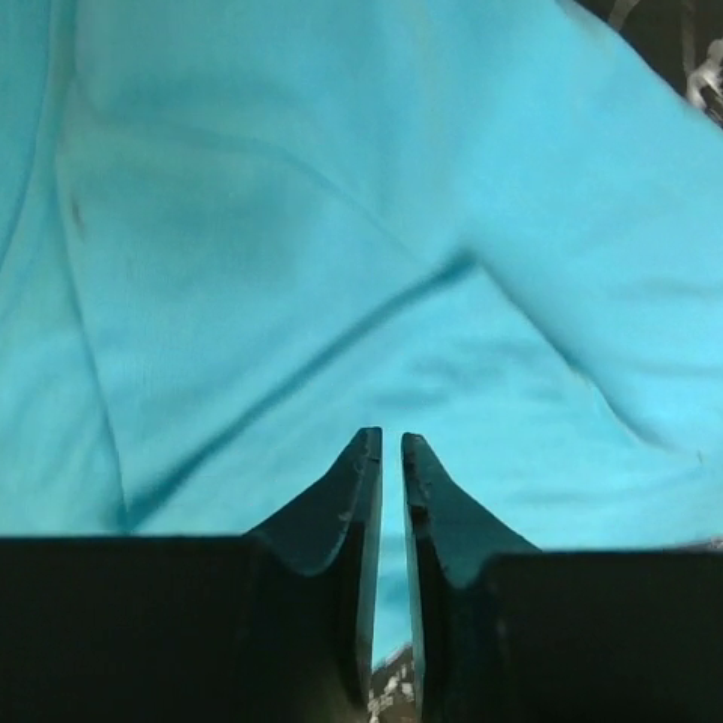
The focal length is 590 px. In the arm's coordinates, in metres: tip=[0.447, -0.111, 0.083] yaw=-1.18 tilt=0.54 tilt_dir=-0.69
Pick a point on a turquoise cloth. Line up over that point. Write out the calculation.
Turquoise cloth: pixel (252, 232)
Going straight down, the gripper lands at: (297, 316)
Gap right in the image ≈ -0.012 m
Gap up in the image ≈ 0.032 m
Image right, in the arm's axes = (cos(yaw), sin(yaw)) = (cos(-1.18), sin(-1.18)) = (0.381, -0.925)
Image up, in the arm's axes = (-sin(yaw), cos(yaw)) = (0.925, 0.381)
Move = gap right × image right + gap up × image up = -0.012 × (0.381, -0.925) + 0.032 × (0.925, 0.381) = (0.025, 0.023) m
Target = tip + move = (0.447, -0.111) + (0.025, 0.023) = (0.472, -0.088) m
Distance to move = √(0.025² + 0.023²) = 0.034 m
Lined up before the move (within 0.02 m)? 0.034 ≥ 0.02, so no
